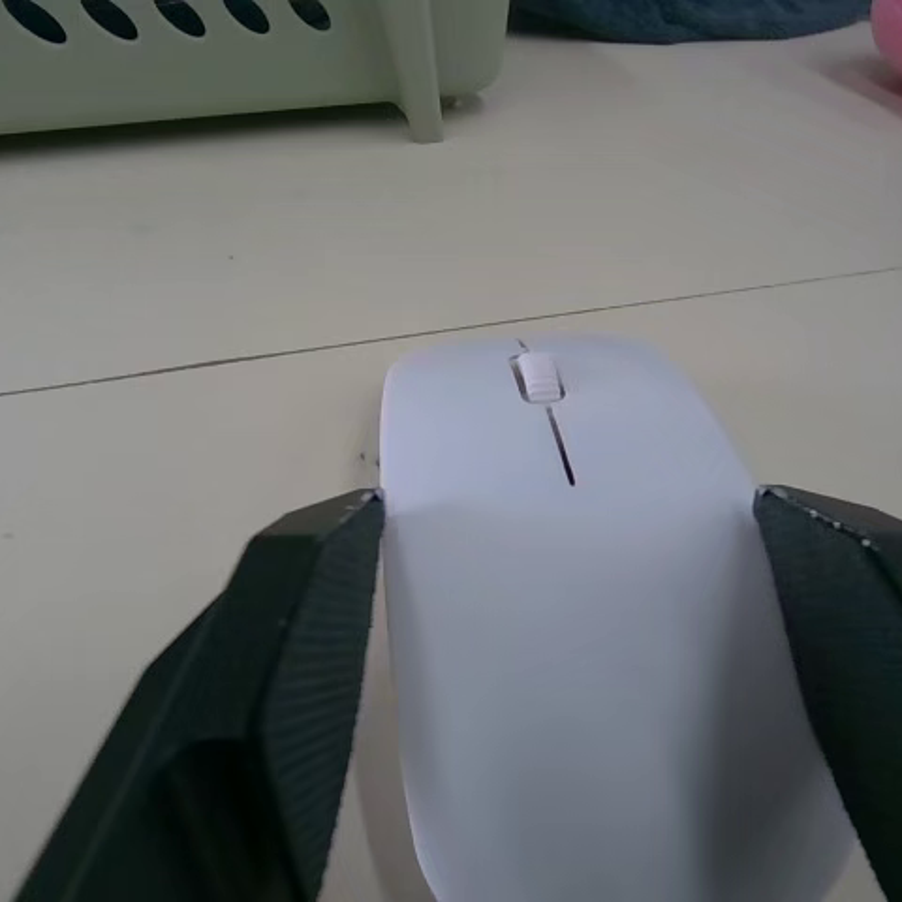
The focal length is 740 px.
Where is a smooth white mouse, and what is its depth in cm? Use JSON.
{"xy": [607, 746], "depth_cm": 7.8}
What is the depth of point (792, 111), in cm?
30.1
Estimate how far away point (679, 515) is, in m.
0.098
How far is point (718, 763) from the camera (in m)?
0.078
